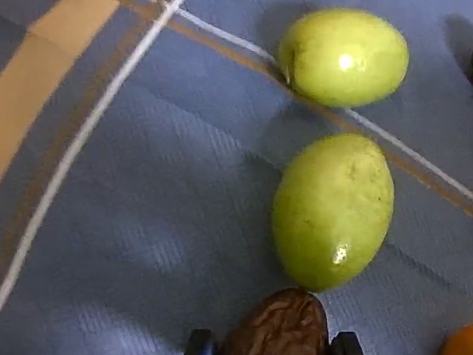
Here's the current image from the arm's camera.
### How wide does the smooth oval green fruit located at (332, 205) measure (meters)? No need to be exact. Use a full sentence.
The width of the smooth oval green fruit located at (332, 205) is 0.04 m.

